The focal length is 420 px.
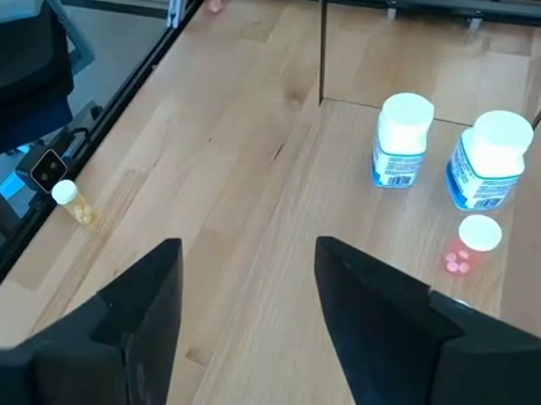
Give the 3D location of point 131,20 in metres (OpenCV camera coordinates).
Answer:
(-0.691, -0.909, 1.991)

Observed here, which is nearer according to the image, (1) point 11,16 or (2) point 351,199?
(2) point 351,199

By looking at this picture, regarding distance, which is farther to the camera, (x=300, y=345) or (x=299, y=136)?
(x=299, y=136)

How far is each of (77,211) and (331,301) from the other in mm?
427

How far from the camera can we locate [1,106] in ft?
3.029

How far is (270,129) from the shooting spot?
531 mm

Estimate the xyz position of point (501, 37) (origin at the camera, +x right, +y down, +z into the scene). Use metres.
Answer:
(0.298, -0.217, 0.583)

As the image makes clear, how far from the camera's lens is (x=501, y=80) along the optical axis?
543 millimetres

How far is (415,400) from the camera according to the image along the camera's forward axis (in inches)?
2.80

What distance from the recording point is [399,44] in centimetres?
59.2

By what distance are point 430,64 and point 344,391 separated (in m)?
0.424

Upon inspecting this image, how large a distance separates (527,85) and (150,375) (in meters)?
0.590

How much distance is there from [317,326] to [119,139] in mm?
354

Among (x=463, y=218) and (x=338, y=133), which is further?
(x=338, y=133)

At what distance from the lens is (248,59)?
60.4 cm

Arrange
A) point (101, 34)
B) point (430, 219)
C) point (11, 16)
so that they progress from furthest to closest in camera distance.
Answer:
point (101, 34) → point (11, 16) → point (430, 219)

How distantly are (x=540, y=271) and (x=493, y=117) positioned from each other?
16.2cm

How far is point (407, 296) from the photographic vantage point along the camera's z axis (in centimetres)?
7.8

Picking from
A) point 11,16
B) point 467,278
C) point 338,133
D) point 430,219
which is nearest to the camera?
point 467,278

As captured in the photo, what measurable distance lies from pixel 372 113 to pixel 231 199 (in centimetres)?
18.0

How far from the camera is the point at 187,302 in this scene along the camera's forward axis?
1.383 feet

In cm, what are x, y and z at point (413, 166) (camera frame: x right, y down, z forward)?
(12.4, -3.3, 38.9)

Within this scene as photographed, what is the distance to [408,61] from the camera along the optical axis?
57.4 cm
